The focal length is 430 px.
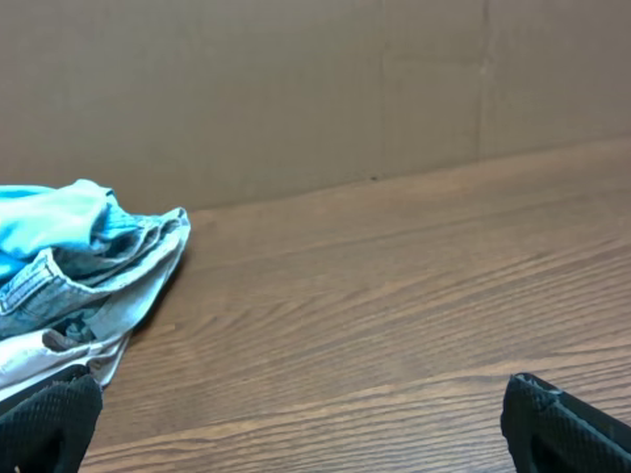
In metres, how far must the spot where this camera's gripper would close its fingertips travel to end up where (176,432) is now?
0.241

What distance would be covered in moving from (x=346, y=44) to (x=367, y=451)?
1.576 ft

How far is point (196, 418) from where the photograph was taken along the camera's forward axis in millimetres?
302

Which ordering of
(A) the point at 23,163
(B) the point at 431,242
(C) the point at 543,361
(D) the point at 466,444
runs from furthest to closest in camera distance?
(A) the point at 23,163
(B) the point at 431,242
(C) the point at 543,361
(D) the point at 466,444

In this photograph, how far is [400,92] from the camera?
1.949ft

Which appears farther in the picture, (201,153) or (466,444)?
(201,153)

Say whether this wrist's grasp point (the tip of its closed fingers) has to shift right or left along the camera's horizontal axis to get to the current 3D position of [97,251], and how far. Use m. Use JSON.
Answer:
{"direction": "left", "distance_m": 0.170}

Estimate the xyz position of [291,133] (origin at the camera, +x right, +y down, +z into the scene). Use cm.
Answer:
(-3.5, -14.4, 59.7)

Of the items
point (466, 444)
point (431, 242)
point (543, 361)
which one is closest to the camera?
point (466, 444)

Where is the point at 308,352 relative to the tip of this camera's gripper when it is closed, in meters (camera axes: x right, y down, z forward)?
(-0.002, 0.061, 0.252)

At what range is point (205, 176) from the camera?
60.8cm

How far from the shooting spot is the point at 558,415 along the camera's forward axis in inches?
3.04

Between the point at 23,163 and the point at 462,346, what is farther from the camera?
the point at 23,163

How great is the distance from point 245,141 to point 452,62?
30.5 cm

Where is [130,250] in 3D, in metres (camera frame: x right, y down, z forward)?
(-0.168, 0.012, 0.383)

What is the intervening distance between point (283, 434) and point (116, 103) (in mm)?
469

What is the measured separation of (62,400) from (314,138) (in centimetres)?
55.4

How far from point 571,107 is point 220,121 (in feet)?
1.700

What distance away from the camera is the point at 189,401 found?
1.035 ft

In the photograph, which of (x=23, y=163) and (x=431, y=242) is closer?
(x=431, y=242)

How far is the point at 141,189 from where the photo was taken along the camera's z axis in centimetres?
60.3

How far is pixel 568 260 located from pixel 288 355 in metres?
0.283

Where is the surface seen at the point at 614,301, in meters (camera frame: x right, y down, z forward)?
(0.248, 0.054, 0.358)

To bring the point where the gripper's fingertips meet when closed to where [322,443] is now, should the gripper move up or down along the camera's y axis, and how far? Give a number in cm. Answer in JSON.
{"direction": "down", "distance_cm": 10.0}

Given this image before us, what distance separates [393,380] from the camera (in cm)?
31.2

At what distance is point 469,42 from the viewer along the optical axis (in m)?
0.580

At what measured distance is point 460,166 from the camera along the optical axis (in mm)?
650
